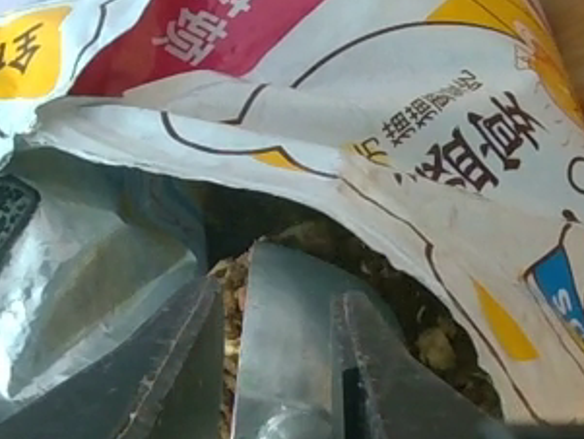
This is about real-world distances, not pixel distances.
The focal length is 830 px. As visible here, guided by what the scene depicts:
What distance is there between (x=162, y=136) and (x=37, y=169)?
0.063 m

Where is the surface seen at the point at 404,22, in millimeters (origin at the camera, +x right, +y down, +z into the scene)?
(40, -71, 295)

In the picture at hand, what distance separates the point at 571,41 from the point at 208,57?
18.7 centimetres

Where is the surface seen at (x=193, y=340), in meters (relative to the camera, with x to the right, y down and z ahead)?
(-0.014, 0.017, 0.118)

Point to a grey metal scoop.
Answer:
(284, 368)

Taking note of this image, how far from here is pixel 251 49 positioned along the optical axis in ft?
0.919

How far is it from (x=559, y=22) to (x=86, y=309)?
0.253 m

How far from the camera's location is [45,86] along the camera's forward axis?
0.249 m

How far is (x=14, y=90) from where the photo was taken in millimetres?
254

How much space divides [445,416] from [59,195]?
0.211 m

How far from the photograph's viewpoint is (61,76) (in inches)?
9.78

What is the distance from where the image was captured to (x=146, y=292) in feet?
0.933

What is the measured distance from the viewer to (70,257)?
0.901ft

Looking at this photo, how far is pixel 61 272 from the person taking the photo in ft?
0.897

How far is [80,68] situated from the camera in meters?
0.247
